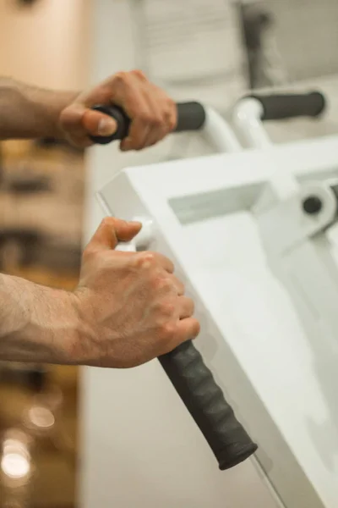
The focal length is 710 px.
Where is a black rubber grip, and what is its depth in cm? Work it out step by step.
Location: (208, 405)
Edges: (174, 350), (240, 461)
Size in the image = sqrt((240 - 174)**2 + (461 - 350)**2) = 129 px
Real size ~ 8.2 cm
Distance from the camera = focal length * real size / size in the image = 710 * 8.2 / 129 = 45.1 cm
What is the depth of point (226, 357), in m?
0.48
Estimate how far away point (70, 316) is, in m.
0.46
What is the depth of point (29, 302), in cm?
45.3
